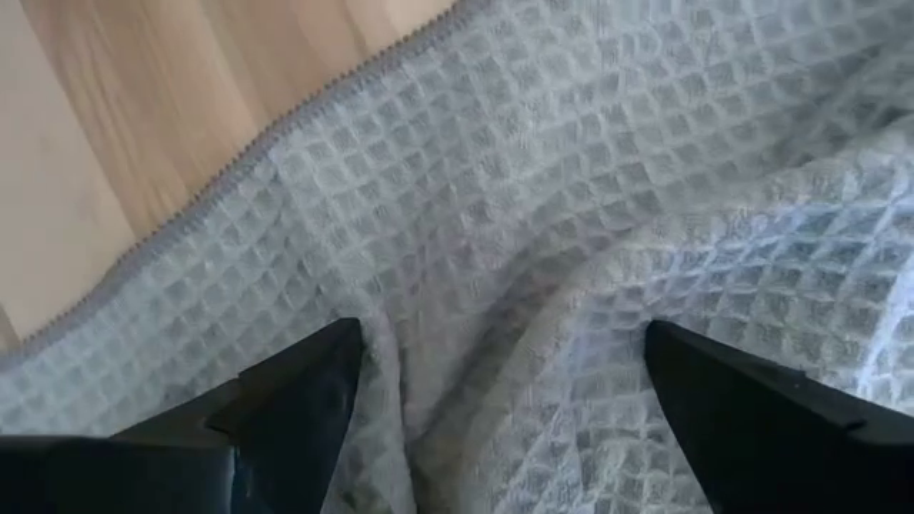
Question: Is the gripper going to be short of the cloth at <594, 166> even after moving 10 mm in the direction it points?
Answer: Yes

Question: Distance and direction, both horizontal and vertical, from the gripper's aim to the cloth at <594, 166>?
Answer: 23 mm right and 37 mm up

